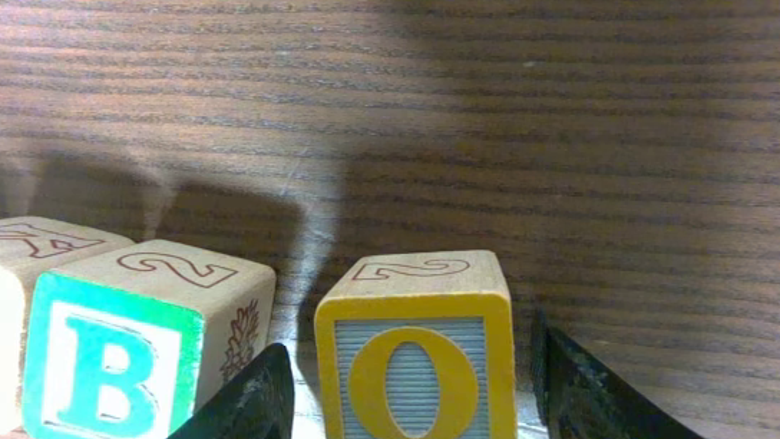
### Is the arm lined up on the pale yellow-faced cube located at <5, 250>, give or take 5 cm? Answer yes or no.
No.

